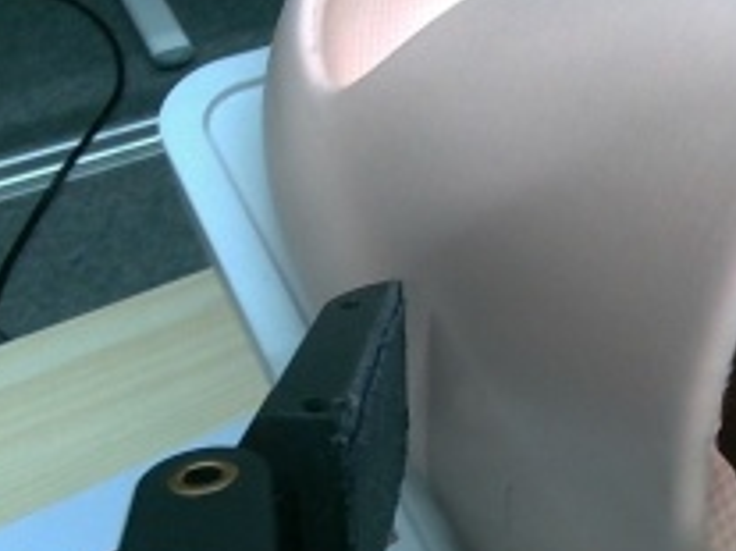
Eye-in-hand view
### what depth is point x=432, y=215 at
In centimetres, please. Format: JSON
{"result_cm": 9.3}

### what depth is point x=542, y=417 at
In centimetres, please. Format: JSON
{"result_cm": 8.1}

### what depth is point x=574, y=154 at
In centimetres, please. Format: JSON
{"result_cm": 8.9}

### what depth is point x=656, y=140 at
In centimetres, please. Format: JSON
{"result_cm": 8.3}

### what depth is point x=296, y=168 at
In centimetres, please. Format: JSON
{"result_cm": 13.0}

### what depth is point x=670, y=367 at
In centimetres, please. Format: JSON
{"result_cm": 6.3}

